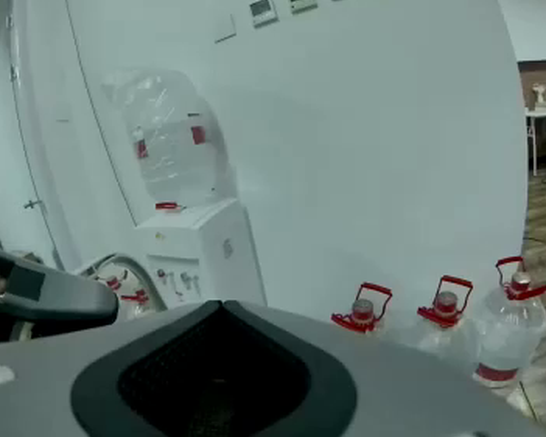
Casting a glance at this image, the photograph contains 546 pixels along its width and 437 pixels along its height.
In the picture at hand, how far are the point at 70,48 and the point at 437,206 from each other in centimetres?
176.0

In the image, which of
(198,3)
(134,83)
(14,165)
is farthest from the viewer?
(14,165)

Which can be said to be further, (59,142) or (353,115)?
(59,142)

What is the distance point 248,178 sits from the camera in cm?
82.0

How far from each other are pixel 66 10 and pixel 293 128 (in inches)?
54.36

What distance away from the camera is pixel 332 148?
0.71 metres

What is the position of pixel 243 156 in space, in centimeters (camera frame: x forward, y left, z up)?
(79.5, 10.0, 21.8)

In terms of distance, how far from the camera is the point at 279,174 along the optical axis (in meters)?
0.79

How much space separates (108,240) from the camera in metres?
1.11

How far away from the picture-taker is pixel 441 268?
0.76 m

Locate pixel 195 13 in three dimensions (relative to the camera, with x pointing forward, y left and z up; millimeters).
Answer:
(620, 253, 733)

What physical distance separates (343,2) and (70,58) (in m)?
1.29

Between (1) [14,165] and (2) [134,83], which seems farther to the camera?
(1) [14,165]

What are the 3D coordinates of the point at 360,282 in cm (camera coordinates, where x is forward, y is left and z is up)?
(85.7, -32.2, -23.6)

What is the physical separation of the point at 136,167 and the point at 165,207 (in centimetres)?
44.7

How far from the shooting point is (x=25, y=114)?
0.66 m

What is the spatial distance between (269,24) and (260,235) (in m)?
0.74

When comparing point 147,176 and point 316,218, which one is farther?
point 316,218

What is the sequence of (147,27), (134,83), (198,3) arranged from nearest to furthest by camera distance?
(134,83) < (198,3) < (147,27)

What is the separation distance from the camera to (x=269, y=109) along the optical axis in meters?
0.71

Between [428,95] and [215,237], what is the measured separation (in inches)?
29.46

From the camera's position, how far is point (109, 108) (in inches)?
33.51

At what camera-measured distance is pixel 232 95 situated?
0.72 m
